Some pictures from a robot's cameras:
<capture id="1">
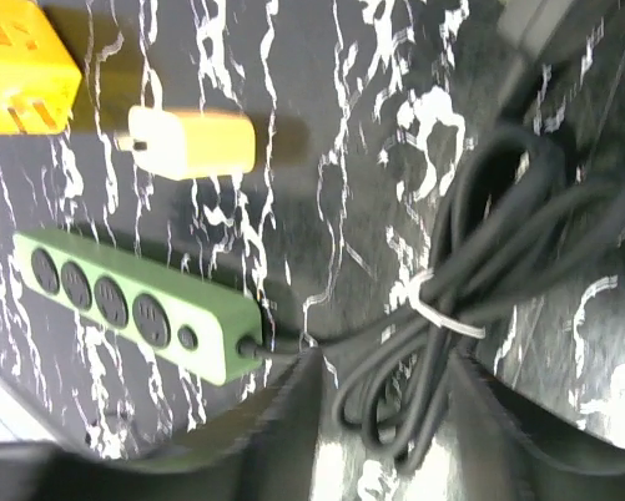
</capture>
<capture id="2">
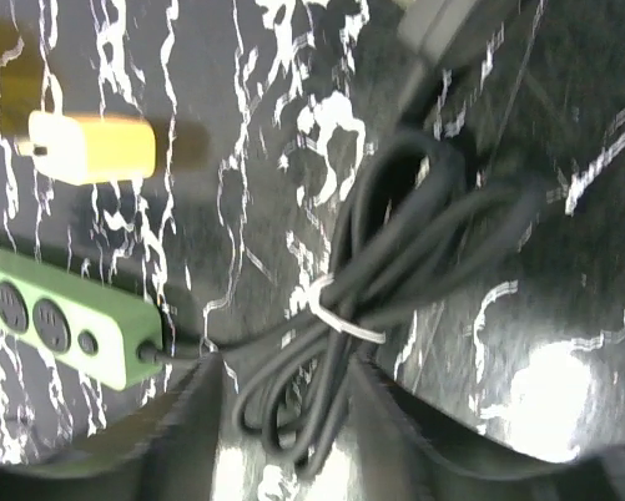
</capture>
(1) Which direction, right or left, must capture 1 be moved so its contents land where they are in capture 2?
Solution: Left
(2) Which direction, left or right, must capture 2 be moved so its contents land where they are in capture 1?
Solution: Right
